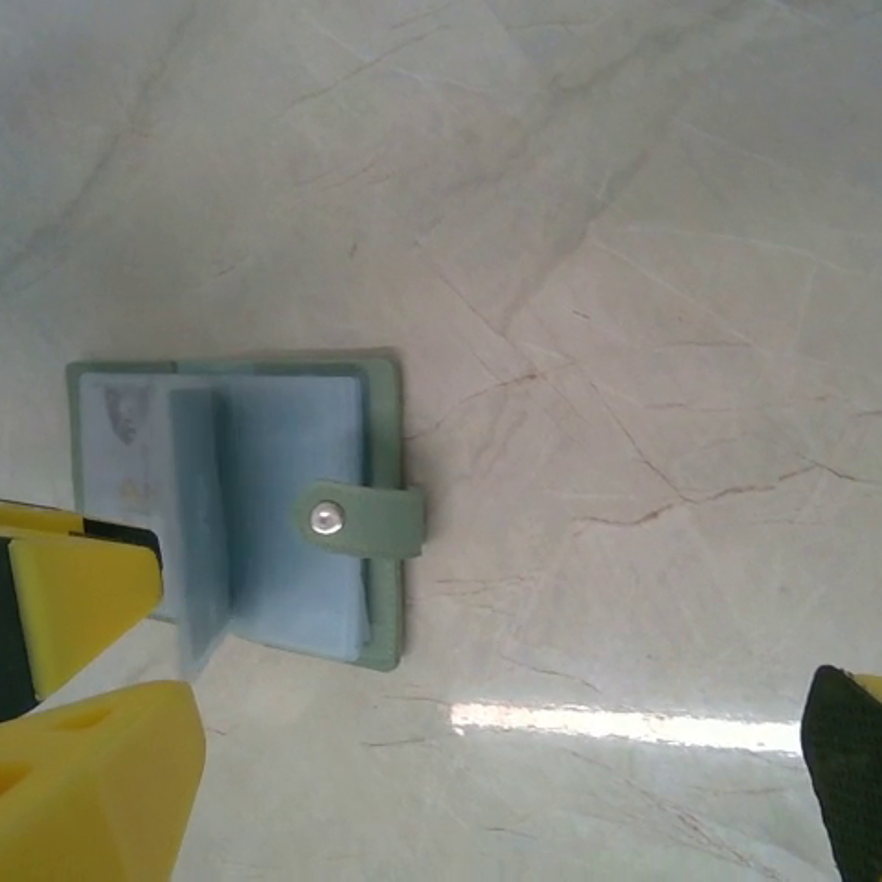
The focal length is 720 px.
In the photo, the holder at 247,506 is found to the left of the gripper.
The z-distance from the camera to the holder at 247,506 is 26 centimeters.
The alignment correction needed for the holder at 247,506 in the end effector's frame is 9 centimeters left and 6 centimeters down.
